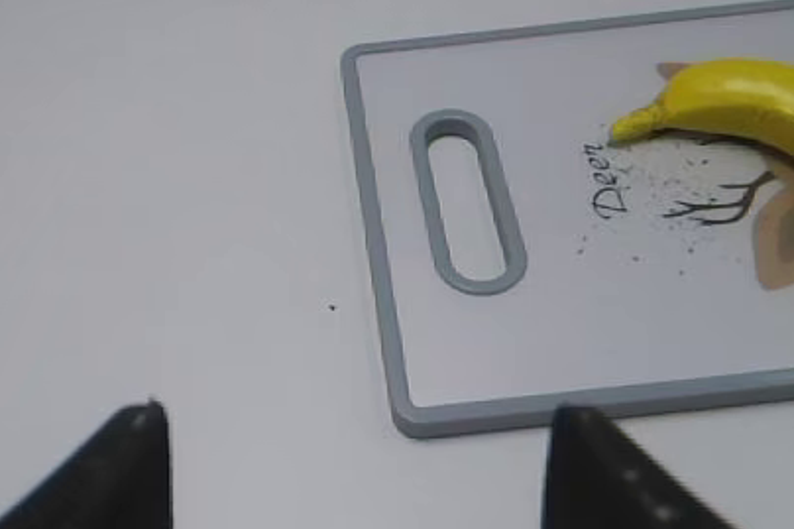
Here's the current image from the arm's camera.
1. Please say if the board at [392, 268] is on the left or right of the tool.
Right.
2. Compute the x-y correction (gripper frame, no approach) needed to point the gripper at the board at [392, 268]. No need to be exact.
Right 2cm, down 10cm.
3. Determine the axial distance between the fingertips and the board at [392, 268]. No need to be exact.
29cm.
